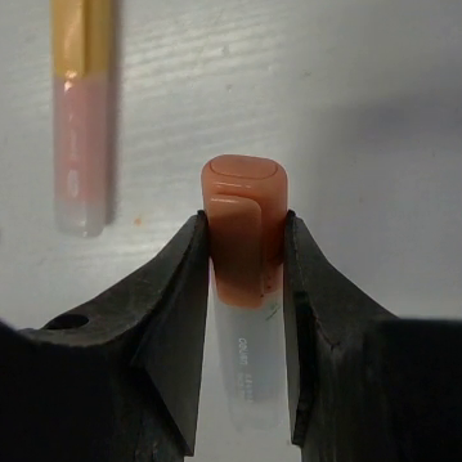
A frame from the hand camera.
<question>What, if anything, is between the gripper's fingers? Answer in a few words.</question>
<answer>A marker-like pen with an orange cap</answer>
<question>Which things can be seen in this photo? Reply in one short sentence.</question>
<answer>Two capped marker-like pens and a pair of dark gripper fingers are seen over a pale surface.</answer>
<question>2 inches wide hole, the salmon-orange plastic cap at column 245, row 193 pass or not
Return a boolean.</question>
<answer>True</answer>
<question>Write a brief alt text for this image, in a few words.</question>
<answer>Dark gripper grasping an orange-capped pen</answer>
